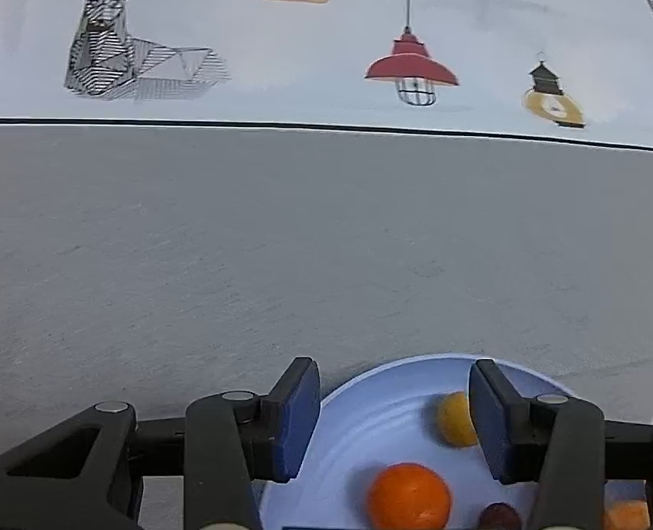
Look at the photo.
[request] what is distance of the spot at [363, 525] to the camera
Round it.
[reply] The camera is 24 centimeters from the spot at [363, 525].
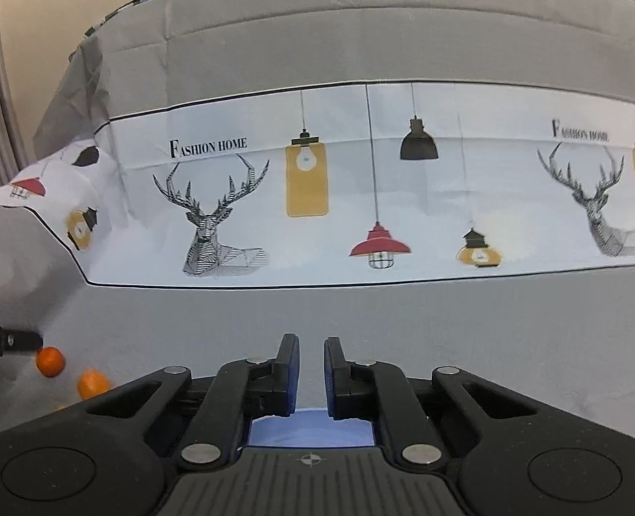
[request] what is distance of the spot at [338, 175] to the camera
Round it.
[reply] The camera is 54 centimeters from the spot at [338, 175].
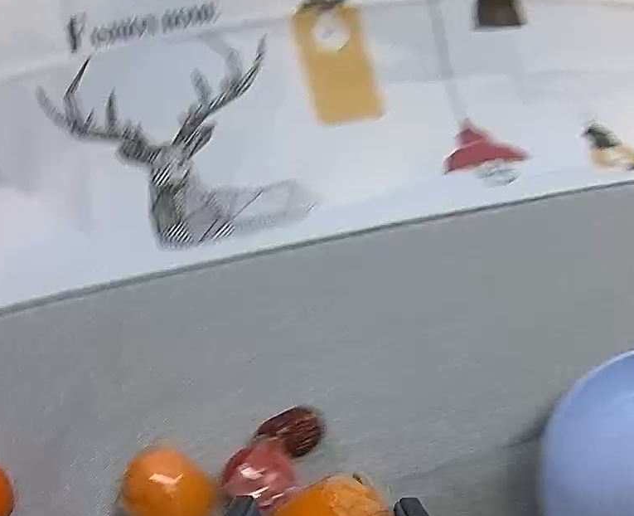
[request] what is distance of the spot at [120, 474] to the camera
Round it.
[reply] The camera is 27 centimeters from the spot at [120, 474].
